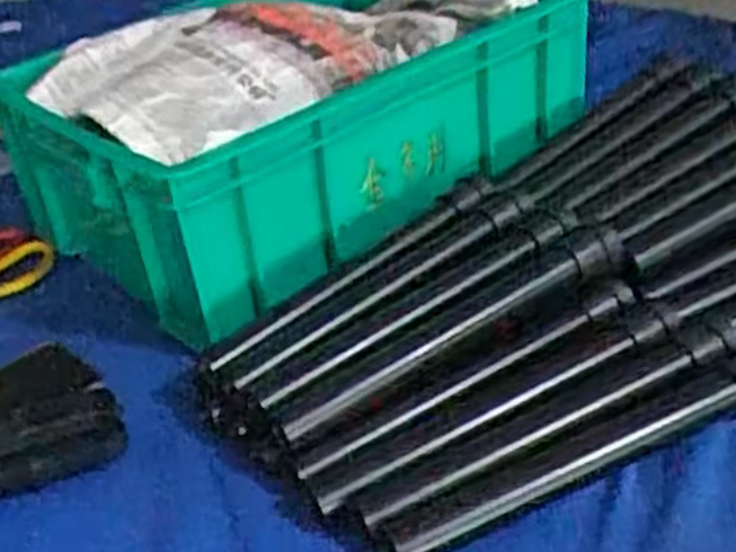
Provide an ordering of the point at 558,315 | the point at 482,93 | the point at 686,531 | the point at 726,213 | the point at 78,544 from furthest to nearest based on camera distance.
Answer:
the point at 482,93 → the point at 726,213 → the point at 558,315 → the point at 78,544 → the point at 686,531

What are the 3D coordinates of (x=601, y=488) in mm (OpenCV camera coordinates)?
(120, 110, 511)

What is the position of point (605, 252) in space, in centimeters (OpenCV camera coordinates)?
(15.0, -1.5, 62.7)

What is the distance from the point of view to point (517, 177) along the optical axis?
2.355ft

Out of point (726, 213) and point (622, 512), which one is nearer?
point (622, 512)

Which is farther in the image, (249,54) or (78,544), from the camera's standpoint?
(249,54)

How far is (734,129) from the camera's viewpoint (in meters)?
0.743

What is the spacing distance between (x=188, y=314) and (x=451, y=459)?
20.6 centimetres

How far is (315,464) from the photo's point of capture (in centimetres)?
52.6

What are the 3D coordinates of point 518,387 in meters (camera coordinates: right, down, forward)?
(0.086, 0.064, 0.565)

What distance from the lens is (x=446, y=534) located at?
487 mm

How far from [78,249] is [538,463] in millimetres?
414

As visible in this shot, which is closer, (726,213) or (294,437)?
(294,437)

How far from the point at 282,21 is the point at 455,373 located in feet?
1.072

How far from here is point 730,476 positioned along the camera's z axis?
1.658ft

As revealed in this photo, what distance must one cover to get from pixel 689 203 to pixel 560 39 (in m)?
0.188

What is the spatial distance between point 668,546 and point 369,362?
18.6 centimetres

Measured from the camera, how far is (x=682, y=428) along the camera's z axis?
0.528m

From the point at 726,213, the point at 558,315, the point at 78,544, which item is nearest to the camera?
the point at 78,544

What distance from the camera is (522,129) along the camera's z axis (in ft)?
2.674

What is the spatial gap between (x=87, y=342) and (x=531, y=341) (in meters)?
0.305

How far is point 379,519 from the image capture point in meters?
0.495

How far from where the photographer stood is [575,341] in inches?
23.34
